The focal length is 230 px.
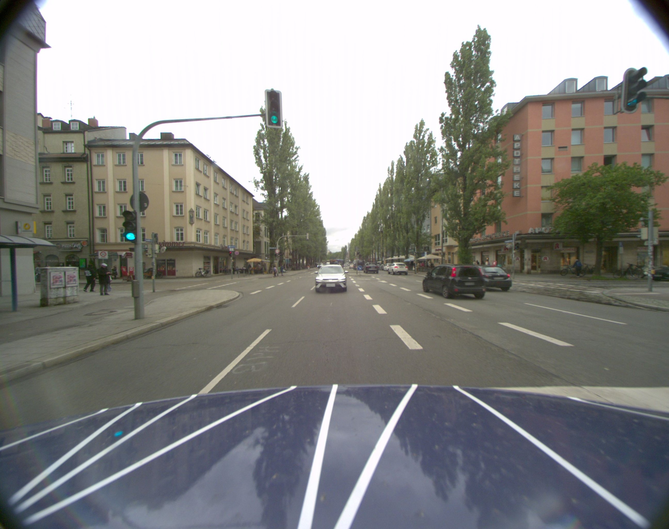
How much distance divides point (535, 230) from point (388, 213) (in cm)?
4298

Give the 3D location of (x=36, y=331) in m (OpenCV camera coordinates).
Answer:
(-7.99, 1.71, 6.28)

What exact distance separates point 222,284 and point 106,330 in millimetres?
15097

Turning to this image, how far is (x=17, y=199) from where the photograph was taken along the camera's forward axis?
1282cm

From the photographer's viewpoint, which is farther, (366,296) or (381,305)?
(366,296)

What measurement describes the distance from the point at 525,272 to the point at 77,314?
34.6 m

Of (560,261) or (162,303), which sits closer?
(162,303)

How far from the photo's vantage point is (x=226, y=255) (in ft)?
121

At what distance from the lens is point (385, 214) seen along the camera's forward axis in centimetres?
6438

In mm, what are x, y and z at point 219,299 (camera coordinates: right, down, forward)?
(-5731, 1588, 11585)

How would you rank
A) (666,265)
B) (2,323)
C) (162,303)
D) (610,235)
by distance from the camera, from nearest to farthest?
(2,323)
(162,303)
(610,235)
(666,265)

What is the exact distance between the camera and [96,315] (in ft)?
26.9

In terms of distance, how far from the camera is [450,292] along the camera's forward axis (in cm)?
979

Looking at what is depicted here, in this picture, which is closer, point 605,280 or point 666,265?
point 605,280

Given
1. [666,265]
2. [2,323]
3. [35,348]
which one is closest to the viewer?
[35,348]

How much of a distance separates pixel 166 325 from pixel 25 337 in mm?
2896

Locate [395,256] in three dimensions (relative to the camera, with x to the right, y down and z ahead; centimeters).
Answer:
(1754, -312, 6897)

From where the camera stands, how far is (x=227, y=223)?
37482 millimetres

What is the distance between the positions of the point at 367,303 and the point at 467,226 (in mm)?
21869

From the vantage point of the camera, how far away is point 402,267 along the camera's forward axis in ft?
99.3

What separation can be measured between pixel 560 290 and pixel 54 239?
49.3 metres

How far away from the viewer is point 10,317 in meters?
8.06

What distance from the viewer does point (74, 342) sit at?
17.5 ft
